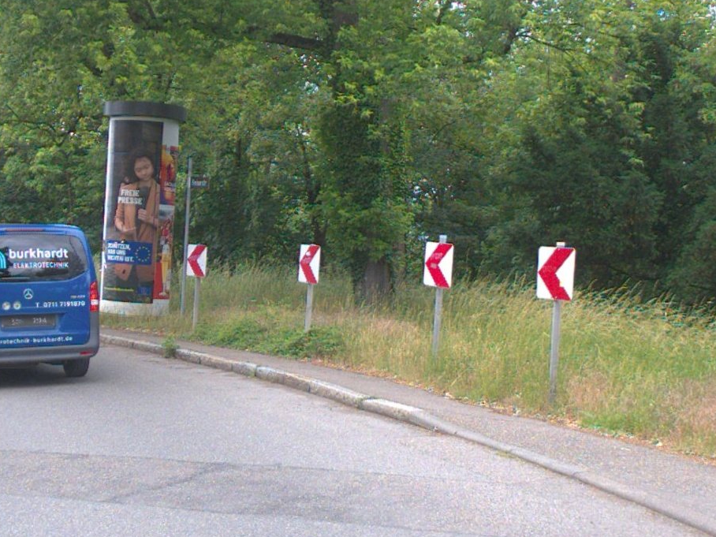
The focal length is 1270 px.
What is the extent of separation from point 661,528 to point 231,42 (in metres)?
15.5

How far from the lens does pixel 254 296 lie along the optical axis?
22858mm

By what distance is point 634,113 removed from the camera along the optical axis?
19520mm

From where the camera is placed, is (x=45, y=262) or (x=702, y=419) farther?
(x=45, y=262)

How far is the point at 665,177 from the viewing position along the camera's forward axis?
20.6 meters

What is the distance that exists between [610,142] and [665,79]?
4.27ft

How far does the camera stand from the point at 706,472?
29.8 ft

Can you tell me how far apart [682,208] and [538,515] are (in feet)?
46.8

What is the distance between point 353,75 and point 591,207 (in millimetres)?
4129

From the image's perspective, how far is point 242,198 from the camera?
37658 millimetres

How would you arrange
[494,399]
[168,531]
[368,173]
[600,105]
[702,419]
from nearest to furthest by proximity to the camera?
[168,531]
[702,419]
[494,399]
[600,105]
[368,173]

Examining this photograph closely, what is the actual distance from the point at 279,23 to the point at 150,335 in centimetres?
534

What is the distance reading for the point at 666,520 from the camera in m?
7.57

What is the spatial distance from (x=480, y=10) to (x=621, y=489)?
11.0 meters

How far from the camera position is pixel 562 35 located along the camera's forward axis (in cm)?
2001

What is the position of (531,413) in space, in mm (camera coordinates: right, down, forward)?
(1667, 1332, 12361)

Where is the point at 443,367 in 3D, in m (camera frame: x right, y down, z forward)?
(0.97, 1.07, 14.51)

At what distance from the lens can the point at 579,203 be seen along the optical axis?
65.4 feet

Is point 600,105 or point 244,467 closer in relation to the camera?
point 244,467

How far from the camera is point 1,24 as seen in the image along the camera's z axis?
21590 millimetres

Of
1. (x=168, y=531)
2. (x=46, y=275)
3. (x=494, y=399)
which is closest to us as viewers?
(x=168, y=531)

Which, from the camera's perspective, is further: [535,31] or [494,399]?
[535,31]

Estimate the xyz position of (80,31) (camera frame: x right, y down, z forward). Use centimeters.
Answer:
(-430, -350, 1947)
